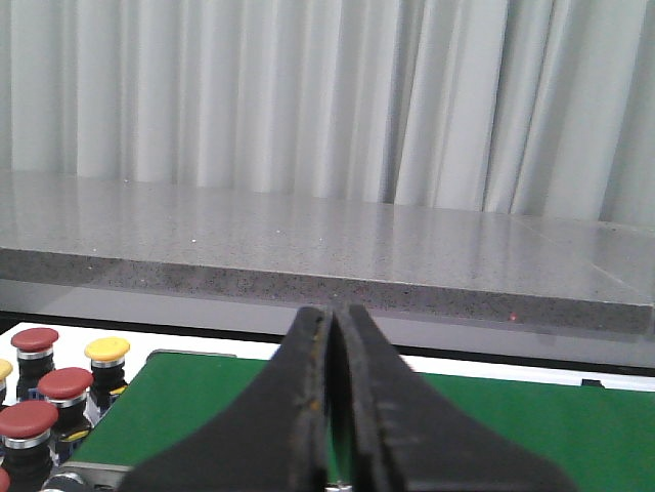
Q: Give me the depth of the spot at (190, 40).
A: 105.8 centimeters
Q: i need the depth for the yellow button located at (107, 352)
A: 44.8 centimeters
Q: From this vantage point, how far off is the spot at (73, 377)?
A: 39.6 centimeters
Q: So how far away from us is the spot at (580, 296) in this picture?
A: 62.0 centimeters
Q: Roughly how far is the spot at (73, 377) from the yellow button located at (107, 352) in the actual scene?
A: 5.3 centimeters
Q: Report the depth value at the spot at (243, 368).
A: 43.8 centimeters
